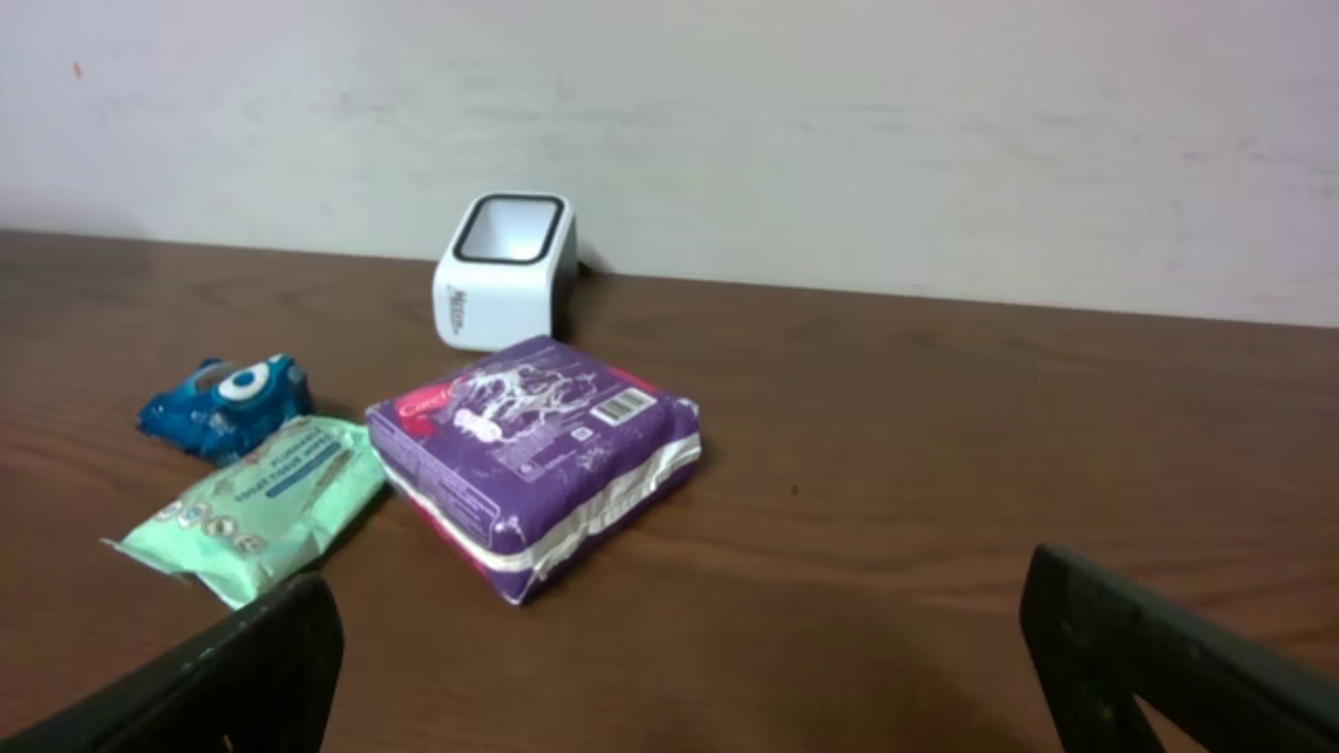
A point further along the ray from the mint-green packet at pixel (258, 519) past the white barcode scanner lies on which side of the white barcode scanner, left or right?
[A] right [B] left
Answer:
[A] right
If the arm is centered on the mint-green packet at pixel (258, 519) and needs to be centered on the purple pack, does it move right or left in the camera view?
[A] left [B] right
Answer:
[B] right
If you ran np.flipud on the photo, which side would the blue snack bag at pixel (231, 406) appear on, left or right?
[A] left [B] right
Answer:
[A] left
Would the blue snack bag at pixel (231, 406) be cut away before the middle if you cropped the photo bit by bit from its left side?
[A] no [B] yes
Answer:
[B] yes
